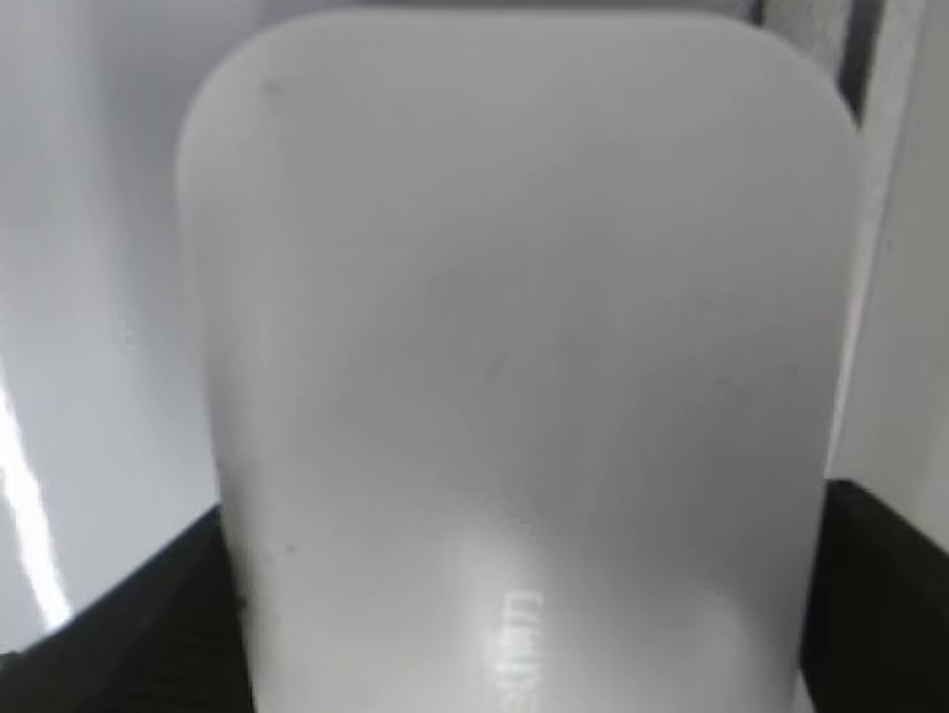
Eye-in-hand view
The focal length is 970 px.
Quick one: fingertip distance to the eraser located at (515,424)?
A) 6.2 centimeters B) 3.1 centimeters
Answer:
B
